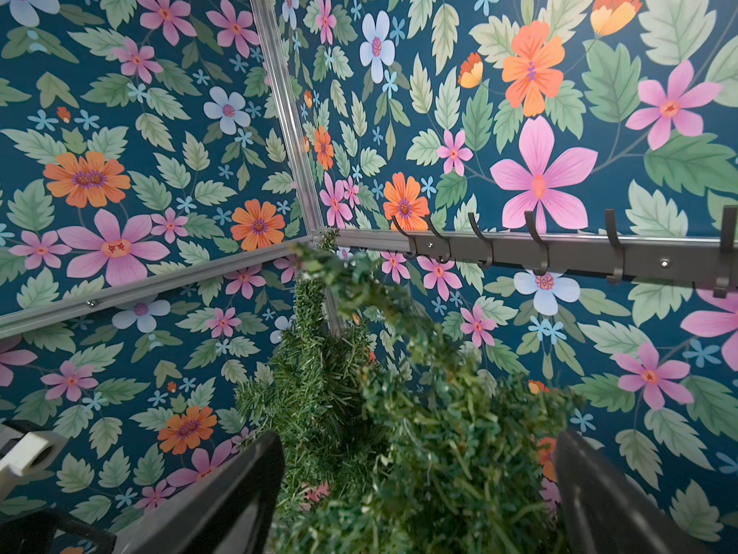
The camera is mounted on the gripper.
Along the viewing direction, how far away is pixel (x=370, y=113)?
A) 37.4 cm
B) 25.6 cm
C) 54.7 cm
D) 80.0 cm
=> C
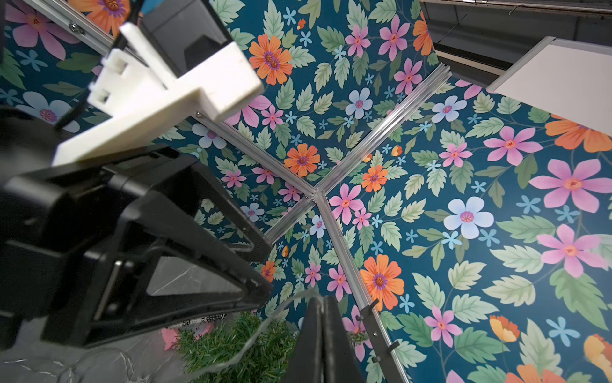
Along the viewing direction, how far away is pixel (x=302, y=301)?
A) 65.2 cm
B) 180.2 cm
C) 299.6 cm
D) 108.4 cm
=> A
